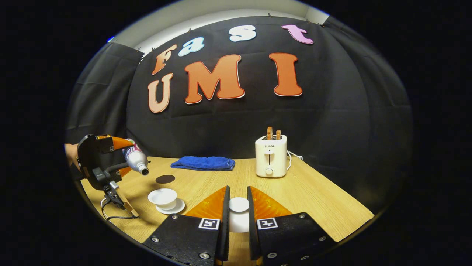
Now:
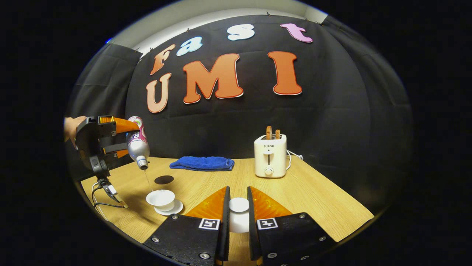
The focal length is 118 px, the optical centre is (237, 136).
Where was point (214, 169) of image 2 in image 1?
[215, 169]
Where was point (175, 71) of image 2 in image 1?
[177, 71]
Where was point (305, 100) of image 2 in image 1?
[306, 101]
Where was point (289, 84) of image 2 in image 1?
[290, 85]
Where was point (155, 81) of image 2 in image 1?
[157, 81]
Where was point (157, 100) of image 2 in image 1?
[158, 100]
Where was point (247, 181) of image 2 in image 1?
[248, 181]
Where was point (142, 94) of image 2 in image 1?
[143, 94]
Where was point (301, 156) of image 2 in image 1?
[301, 157]
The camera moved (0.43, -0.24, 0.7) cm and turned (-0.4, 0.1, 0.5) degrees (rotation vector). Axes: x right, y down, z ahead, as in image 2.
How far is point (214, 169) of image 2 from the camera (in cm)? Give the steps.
Match in image 1: (215, 169)
Lens distortion: too large to triangulate
Depth ≈ 56.0 cm
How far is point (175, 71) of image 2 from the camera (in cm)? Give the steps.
Match in image 1: (177, 71)
Lens distortion: too large to triangulate
Depth ≈ 62.2 cm
